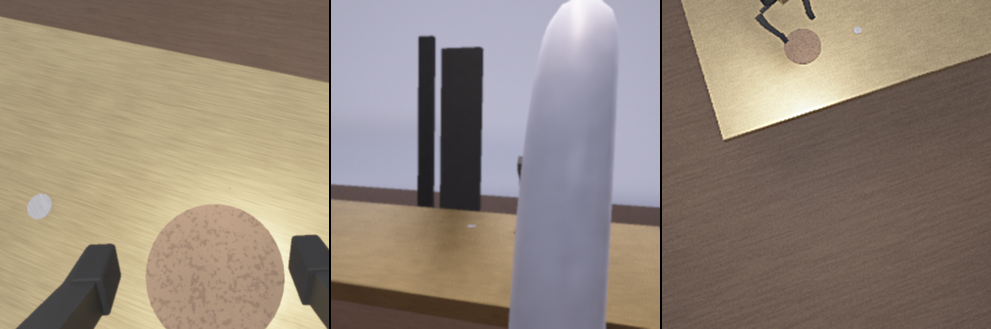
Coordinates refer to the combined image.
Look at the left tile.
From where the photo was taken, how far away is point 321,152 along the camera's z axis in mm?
213

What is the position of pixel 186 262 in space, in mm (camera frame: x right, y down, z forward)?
(16, 69, 209)

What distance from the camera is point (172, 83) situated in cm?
26.8

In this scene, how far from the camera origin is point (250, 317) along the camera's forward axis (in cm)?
18.6

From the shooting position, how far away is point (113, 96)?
27.8 centimetres

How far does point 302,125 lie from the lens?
0.224 metres

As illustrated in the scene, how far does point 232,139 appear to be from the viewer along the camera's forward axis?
235mm

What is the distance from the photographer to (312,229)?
0.647 ft

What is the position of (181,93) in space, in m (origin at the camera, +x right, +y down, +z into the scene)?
(0.016, -0.061, 0.262)

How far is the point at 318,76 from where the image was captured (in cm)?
97.2
